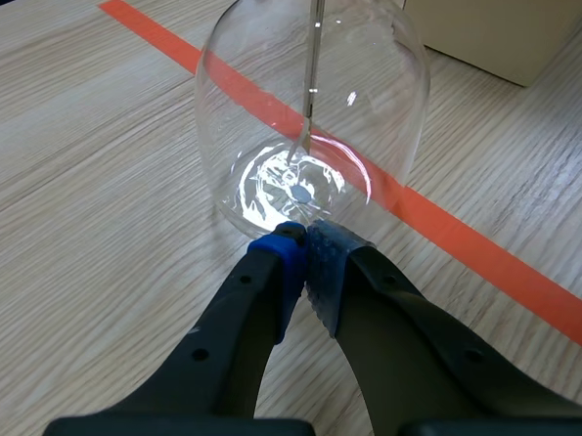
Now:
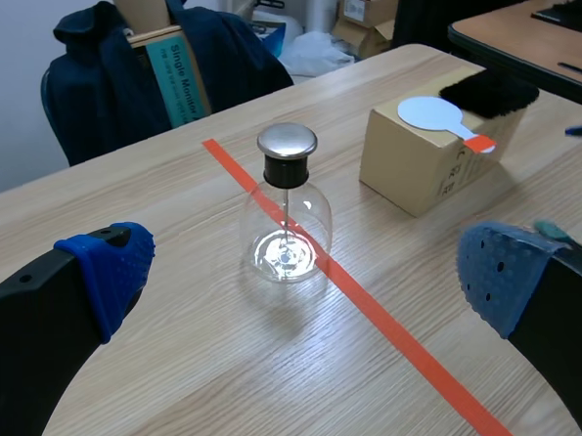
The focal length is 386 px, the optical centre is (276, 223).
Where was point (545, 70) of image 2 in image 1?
out of view
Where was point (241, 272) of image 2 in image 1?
[215, 235]
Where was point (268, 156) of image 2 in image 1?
out of view
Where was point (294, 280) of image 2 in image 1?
hidden
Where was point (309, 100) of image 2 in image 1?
out of view
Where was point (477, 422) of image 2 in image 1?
out of view
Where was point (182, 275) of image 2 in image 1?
[82, 261]
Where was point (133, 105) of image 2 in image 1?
out of view
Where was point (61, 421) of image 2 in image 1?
out of view
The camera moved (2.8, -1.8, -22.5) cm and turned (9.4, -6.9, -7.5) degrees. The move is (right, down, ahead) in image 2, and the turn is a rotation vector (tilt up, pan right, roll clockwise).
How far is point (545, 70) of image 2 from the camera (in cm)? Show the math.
In image 1: out of view, so can't triangulate
Depth by eye ~ 68.7 cm
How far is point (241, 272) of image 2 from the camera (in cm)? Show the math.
In image 1: (215, 235)
Lens distortion: small
Corrected for the turn = (215, 235) rotated by (-9.4, 6.9, 7.5) degrees = (256, 294)
Shift in y = 294 - 272 = 22 px
Pixels from centre = 294 - 223 = 71 px
Depth = (focal length * move down - pixels from centre * move ahead) / shift = (386 * (-1.8) - 71 * (-22.5)) / 22 = (-694.8 - (-1597.5)) / 22 = 902.7 / 22 = 41.0 cm
